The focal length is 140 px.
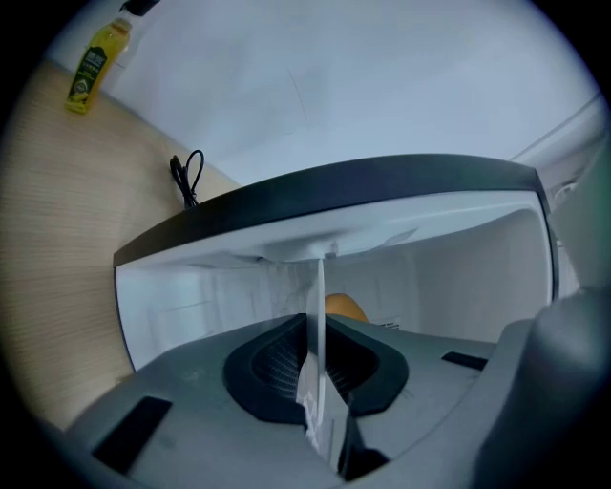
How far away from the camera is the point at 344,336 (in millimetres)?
71

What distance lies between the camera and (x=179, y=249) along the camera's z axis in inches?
2.54

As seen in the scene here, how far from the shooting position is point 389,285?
0.710ft

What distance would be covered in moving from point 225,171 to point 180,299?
38.5cm

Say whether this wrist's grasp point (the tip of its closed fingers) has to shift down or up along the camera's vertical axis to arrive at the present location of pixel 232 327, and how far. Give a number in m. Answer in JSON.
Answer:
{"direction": "down", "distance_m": 0.112}

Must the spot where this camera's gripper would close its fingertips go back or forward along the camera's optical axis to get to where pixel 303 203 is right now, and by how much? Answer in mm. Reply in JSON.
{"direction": "back", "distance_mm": 58}

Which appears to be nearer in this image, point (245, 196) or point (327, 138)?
point (245, 196)

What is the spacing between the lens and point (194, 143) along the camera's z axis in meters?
0.251

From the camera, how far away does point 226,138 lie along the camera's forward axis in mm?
271

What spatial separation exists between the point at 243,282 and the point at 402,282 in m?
0.283

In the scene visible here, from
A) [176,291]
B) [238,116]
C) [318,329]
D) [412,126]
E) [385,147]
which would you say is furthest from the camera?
[385,147]

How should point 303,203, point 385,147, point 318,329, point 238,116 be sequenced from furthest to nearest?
point 385,147
point 238,116
point 318,329
point 303,203

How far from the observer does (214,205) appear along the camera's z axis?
6.0 cm

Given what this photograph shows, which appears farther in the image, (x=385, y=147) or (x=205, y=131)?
(x=385, y=147)

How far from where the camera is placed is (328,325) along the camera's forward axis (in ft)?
0.281

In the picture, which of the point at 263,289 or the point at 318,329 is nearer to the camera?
the point at 318,329

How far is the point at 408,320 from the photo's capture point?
0.657 ft

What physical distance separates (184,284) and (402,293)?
358 millimetres

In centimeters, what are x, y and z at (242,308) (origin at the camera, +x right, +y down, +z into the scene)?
(-12.4, 12.6, 25.0)

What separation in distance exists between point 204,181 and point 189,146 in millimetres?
99

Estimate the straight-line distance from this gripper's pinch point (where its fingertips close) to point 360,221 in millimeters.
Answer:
85

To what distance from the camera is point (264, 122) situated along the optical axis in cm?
25.7

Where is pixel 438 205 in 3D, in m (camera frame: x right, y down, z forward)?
(0.054, -0.015, 0.046)

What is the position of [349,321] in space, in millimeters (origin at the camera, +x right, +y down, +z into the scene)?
(28, 52, 86)

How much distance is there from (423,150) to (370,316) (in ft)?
1.887

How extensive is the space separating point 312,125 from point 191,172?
0.313m

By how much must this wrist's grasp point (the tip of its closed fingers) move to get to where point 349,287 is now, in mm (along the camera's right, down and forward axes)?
(62, 19, 118)
